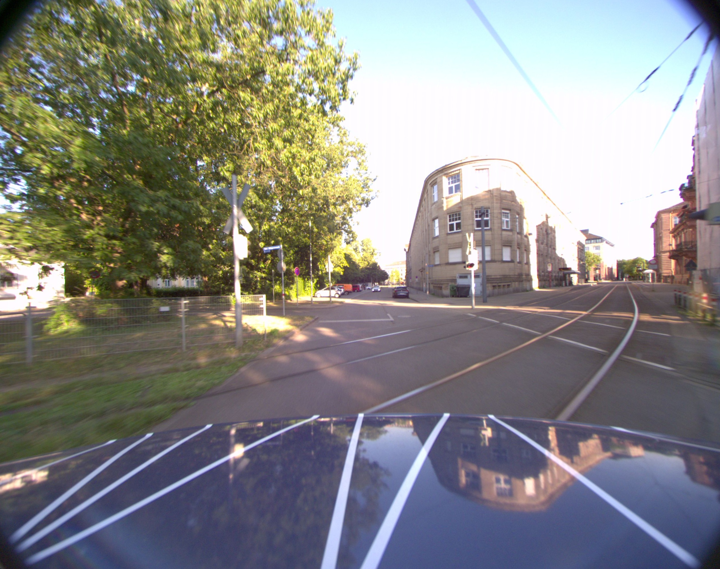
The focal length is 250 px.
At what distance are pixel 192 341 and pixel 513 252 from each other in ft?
107

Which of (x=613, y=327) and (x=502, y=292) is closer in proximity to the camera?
(x=613, y=327)

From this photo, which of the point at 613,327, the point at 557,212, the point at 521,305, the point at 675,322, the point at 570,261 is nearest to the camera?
the point at 613,327

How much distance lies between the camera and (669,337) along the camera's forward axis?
7104 mm

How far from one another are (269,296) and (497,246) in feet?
85.0

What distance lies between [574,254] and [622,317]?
247 ft

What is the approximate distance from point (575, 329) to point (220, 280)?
22.3 meters

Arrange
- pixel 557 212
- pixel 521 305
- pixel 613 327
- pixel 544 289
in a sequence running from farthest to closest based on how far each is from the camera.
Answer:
pixel 557 212 > pixel 544 289 > pixel 521 305 > pixel 613 327

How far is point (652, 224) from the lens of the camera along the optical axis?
7030 cm

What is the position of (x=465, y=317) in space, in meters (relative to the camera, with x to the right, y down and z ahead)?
(4.87, 1.41, 11.87)

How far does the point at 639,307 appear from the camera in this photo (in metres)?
14.4

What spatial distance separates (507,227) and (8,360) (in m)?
36.4

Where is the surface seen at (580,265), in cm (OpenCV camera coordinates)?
(6599, -646, 7605)

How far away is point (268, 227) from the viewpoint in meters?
12.6

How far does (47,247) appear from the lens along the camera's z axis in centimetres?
594

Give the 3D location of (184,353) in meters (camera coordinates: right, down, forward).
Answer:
(-4.49, 1.68, 6.40)

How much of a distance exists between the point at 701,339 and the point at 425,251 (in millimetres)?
34825

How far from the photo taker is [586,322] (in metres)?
9.74

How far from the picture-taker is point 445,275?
31.2 meters

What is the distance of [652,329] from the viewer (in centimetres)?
823

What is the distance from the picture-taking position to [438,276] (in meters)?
32.3

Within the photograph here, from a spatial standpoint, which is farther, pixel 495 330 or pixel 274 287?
pixel 274 287

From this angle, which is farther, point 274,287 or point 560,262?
point 560,262
